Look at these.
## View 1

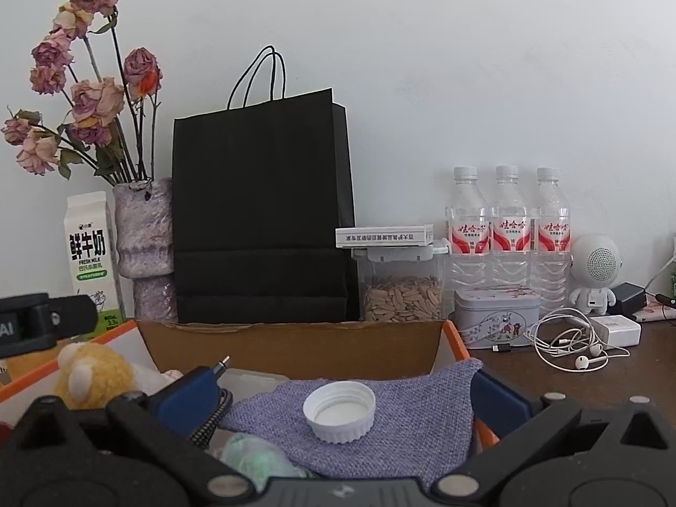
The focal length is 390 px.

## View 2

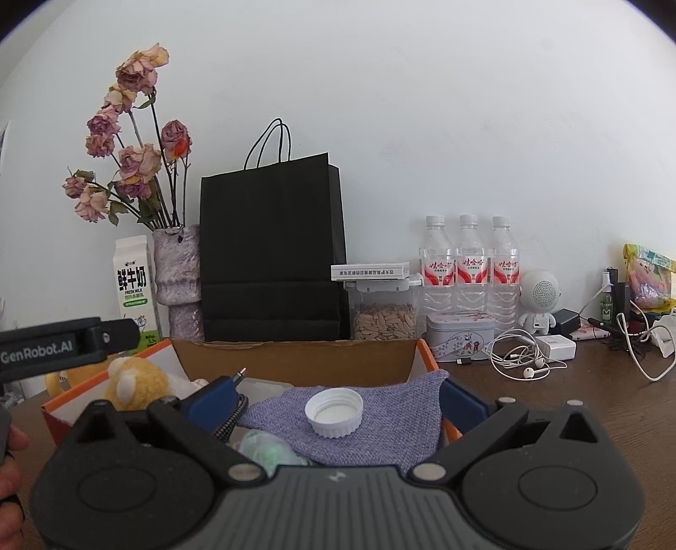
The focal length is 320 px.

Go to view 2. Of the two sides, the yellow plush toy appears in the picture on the left.
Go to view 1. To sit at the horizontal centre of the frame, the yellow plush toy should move right.
